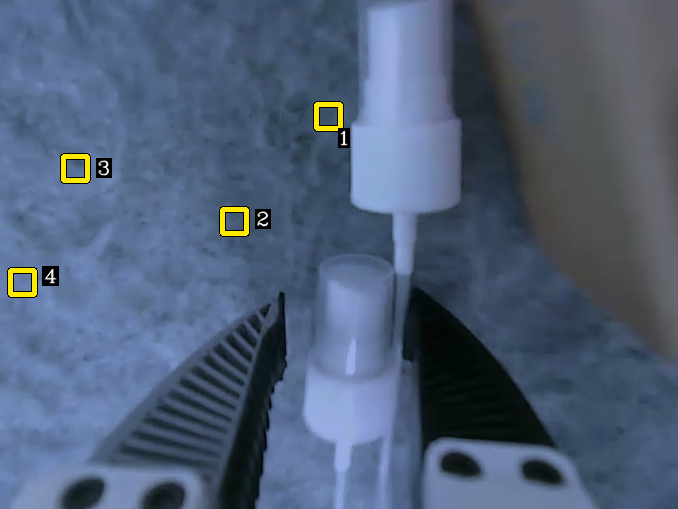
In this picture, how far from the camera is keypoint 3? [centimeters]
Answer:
About 12.4 centimetres
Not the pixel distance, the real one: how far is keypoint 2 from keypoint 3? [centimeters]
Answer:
About 4.3 centimetres
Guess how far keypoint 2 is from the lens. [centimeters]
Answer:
About 12.9 centimetres
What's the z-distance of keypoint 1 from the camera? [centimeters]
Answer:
About 11.8 centimetres
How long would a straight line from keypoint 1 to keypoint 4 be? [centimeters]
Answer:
About 9.9 centimetres
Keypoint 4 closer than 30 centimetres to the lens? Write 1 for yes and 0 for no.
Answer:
1
